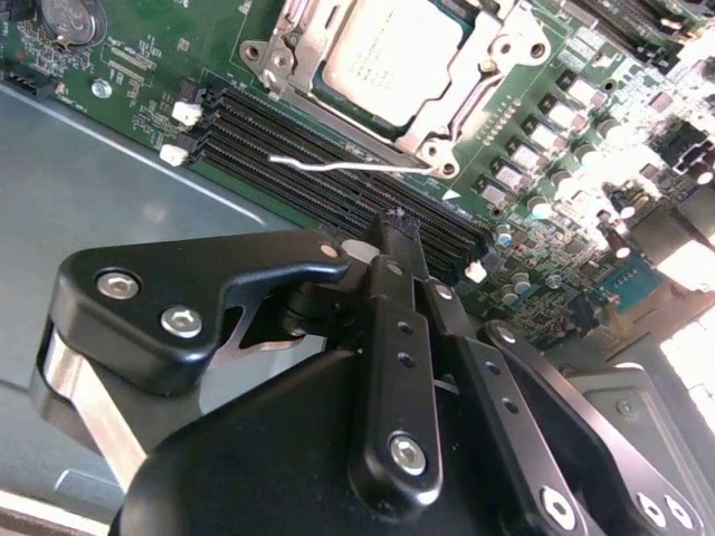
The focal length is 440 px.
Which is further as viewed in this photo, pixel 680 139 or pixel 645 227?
pixel 645 227

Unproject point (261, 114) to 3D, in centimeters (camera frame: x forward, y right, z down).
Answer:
(18.6, -4.0, -6.4)

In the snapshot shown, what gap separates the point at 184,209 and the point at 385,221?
0.09 m

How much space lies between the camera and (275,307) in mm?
107

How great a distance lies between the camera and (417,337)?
0.301 feet

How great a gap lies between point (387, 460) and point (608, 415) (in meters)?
0.16

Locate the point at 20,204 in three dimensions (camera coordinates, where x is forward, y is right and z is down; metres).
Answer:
(0.152, -0.117, -0.021)

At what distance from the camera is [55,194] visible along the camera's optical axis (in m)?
0.16

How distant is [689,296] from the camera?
191mm

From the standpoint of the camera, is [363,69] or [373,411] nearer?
[373,411]

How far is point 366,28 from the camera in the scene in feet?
0.52

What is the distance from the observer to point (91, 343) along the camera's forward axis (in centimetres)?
6.9

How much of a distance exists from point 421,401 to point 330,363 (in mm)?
19

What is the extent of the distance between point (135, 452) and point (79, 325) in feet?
0.07

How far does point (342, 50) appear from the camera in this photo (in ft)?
0.53

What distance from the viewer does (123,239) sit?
16.4 cm

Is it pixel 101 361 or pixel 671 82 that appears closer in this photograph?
pixel 101 361

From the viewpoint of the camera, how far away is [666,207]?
0.20 meters

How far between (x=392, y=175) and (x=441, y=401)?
130 mm

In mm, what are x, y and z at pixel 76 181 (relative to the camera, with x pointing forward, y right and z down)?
(172, -110, -33)

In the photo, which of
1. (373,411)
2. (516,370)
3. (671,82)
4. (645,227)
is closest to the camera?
(373,411)

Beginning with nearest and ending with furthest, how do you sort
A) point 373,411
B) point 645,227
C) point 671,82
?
1. point 373,411
2. point 671,82
3. point 645,227

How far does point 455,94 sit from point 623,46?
6.1cm
